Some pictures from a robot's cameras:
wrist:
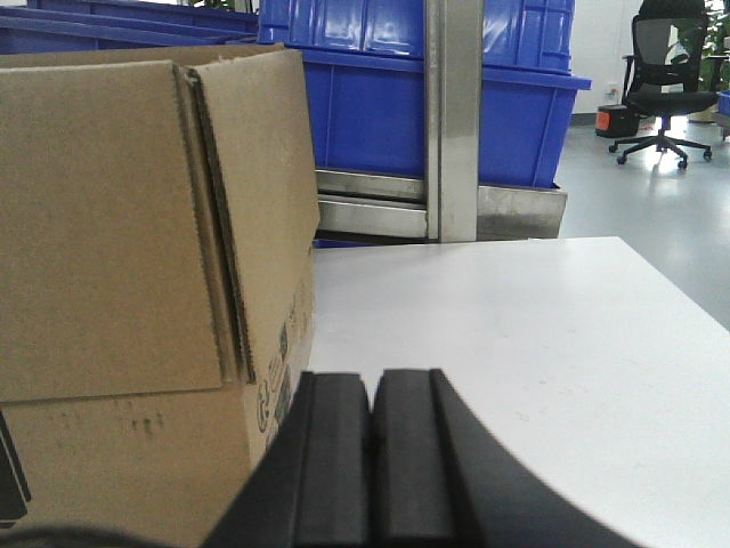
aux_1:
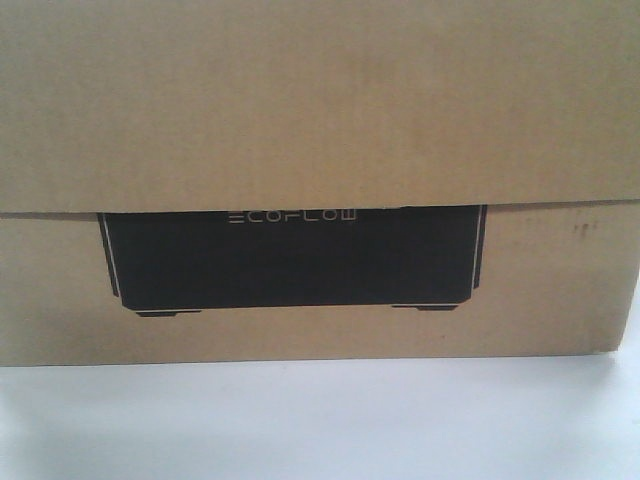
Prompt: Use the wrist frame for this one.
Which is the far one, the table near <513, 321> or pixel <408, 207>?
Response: pixel <408, 207>

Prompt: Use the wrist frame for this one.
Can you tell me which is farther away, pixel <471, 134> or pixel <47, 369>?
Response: pixel <471, 134>

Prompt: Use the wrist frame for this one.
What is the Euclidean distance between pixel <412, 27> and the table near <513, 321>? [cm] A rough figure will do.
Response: 40 cm

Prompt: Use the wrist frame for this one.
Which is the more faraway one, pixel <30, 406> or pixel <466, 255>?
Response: pixel <466, 255>

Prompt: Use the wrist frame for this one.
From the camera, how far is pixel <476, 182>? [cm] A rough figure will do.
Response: 71 cm

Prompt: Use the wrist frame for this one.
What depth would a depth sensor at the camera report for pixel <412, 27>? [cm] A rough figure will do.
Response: 72 cm

